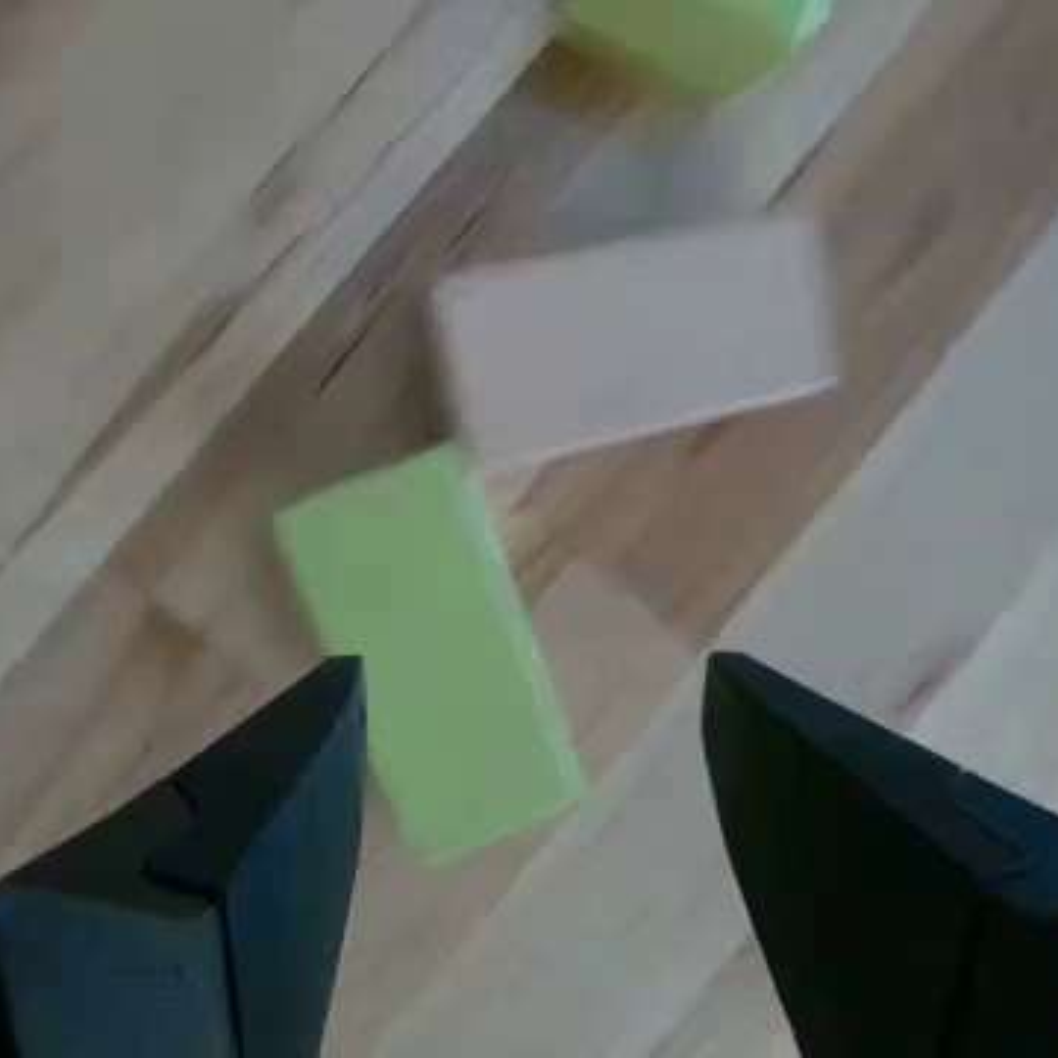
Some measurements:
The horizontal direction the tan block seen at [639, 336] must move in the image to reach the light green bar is left.
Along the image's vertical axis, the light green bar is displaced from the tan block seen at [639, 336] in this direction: down.
